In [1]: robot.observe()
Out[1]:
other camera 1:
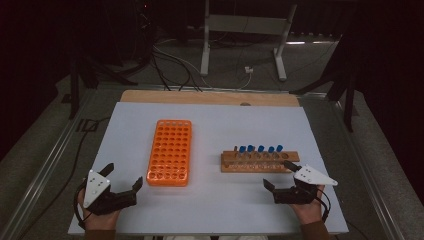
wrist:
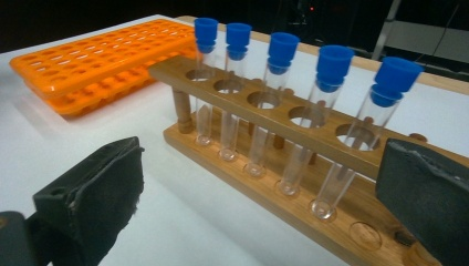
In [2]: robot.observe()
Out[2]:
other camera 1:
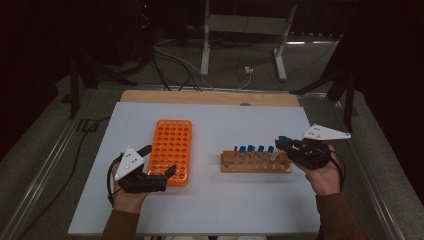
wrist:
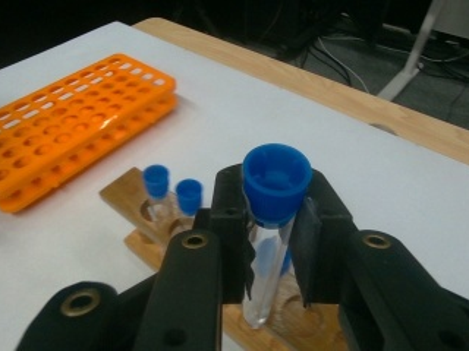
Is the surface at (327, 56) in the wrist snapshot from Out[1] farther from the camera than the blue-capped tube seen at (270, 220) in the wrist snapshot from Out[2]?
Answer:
yes
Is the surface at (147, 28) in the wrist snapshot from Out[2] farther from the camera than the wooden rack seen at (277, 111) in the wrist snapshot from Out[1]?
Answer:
yes
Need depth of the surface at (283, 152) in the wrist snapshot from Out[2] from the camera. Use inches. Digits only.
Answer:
3.2
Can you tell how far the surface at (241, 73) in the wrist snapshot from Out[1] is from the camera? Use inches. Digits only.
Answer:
6.5
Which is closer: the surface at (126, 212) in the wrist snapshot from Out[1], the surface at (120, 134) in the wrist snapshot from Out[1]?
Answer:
surface at (126, 212) in the wrist snapshot from Out[1]
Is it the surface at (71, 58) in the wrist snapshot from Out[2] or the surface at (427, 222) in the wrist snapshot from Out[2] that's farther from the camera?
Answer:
surface at (71, 58) in the wrist snapshot from Out[2]
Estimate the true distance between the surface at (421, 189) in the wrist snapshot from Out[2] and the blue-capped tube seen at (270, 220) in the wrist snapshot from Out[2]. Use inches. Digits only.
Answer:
12.8
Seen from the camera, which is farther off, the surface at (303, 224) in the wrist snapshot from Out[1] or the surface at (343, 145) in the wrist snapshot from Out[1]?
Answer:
surface at (303, 224) in the wrist snapshot from Out[1]
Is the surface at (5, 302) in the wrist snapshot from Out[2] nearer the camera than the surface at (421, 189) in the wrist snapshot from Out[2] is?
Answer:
yes
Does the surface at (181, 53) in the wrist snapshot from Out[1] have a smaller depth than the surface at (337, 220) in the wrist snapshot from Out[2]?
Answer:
no
